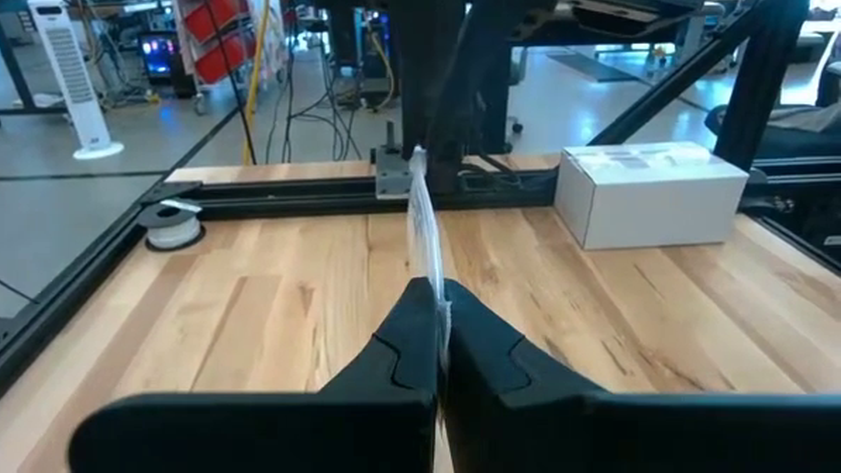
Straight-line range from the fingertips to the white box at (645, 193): 16.8 inches.
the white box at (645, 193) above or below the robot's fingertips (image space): Above.
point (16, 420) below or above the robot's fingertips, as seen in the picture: Below.
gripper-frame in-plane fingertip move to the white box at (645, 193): 9.5 inches to the right, 2.8 inches down.
